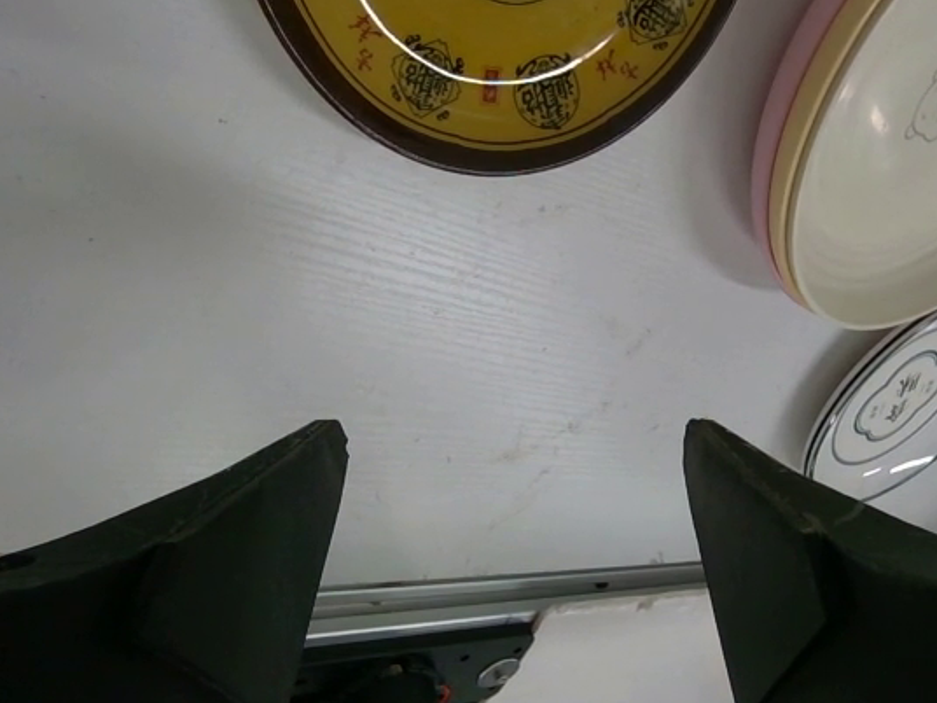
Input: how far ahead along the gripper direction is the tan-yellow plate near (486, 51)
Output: 11.7 centimetres
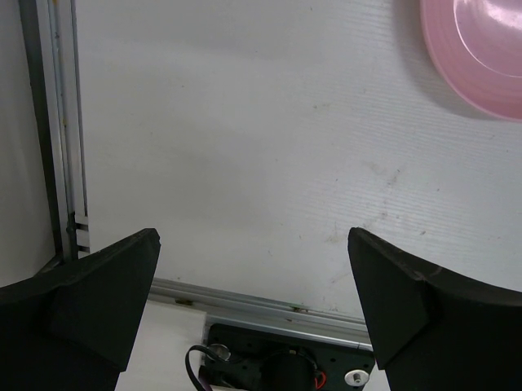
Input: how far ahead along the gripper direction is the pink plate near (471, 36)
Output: 15.2 centimetres
